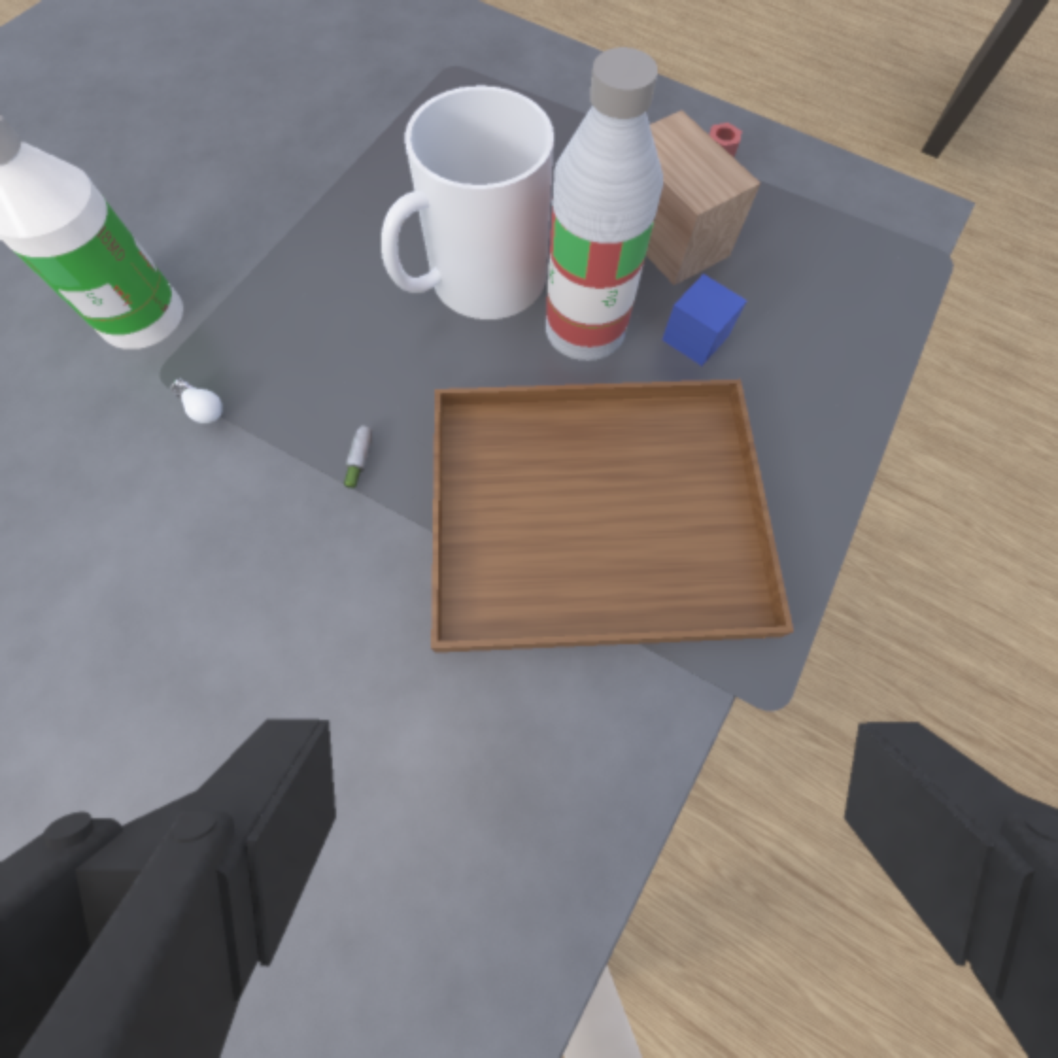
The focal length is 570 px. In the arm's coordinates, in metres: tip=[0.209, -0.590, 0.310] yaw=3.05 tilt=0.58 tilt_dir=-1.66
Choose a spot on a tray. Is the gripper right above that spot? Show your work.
Tray: at (599, 518)
Going straight down, the gripper lands at: (544, 750)
Offset right in the image ≈ 0.037 m
Offset up in the image ≈ 0.141 m
Image right, in the arm's axes = (cos(yaw), sin(yaw)) = (cos(3.05), sin(3.05)) = (-0.996, 0.091)
Image up, in the arm's axes = (-sin(yaw), cos(yaw)) = (-0.091, -0.996)
Move = offset right * image right + offset up * image up = 0.037 * (-0.996, 0.091) + 0.141 * (-0.091, -0.996) = (-0.050, -0.137) m
New position = tip + move = (0.209, -0.590) + (-0.050, -0.137) = (0.159, -0.727) m
Distance to move = sqrt((-0.050)^2 + (-0.137)^2) = 0.146 m
Lined up (within 0.02 m)? 0.146 >= 0.02, so no
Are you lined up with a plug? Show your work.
Plug: at (358, 456)
Going straight down, the gripper lands at: (544, 750)
Offset right in the image ≈ -0.121 m
Offset up in the image ≈ 0.181 m
Image right, in the arm's axes = (cos(yaw), sin(yaw)) = (cos(3.05), sin(3.05)) = (-0.996, 0.091)
Image up, in the arm's axes = (-sin(yaw), cos(yaw)) = (-0.091, -0.996)
Move = offset right * image right + offset up * image up = -0.121 * (-0.996, 0.091) + 0.181 * (-0.091, -0.996) = (0.104, -0.191) m
New position = tip + move = (0.209, -0.590) + (0.104, -0.191) = (0.313, -0.781) m
Distance to move = sqrt(0.104^2 + (-0.191)^2) = 0.217 m
Lined up (within 0.02 m)? 0.217 >= 0.02, so no
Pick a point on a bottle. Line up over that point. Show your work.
Bottle: at (603, 210)
Going straight down, the gripper lands at: (544, 750)
Offset right in the image ≈ 0.030 m
Offset up in the image ≈ 0.268 m
Image right, in the arm's axes = (cos(yaw), sin(yaw)) = (cos(3.05), sin(3.05)) = (-0.996, 0.091)
Image up, in the arm's axes = (-sin(yaw), cos(yaw)) = (-0.091, -0.996)
Move = offset right * image right + offset up * image up = 0.030 * (-0.996, 0.091) + 0.268 * (-0.091, -0.996) = (-0.054, -0.264) m
New position = tip + move = (0.209, -0.590) + (-0.054, -0.264) = (0.155, -0.854) m
Distance to move = sqrt((-0.054)^2 + (-0.264)^2) = 0.269 m
Lined up before moving (within 0.02 m)? 0.269 >= 0.02, so no
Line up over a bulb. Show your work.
Bulb: at (197, 401)
Going straight down, the gripper lands at: (544, 750)
Offset right in the image ≈ -0.228 m
Offset up in the image ≈ 0.215 m
Image right, in the arm's axes = (cos(yaw), sin(yaw)) = (cos(3.05), sin(3.05)) = (-0.996, 0.091)
Image up, in the arm's axes = (-sin(yaw), cos(yaw)) = (-0.091, -0.996)
Move = offset right * image right + offset up * image up = -0.228 * (-0.996, 0.091) + 0.215 * (-0.091, -0.996) = (0.208, -0.235) m
New position = tip + move = (0.209, -0.590) + (0.208, -0.235) = (0.417, -0.825) m
Distance to move = sqrt(0.208^2 + (-0.235)^2) = 0.314 m
Lined up before moving (within 0.02 m)? 0.314 >= 0.02, so no
